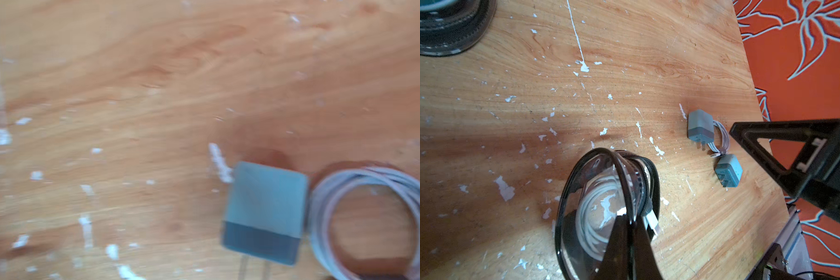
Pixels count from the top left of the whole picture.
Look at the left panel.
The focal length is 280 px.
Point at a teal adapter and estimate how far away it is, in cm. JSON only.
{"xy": [264, 218], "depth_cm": 14.9}
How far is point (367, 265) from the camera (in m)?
0.159
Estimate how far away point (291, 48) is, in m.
0.187
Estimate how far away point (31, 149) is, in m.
0.213
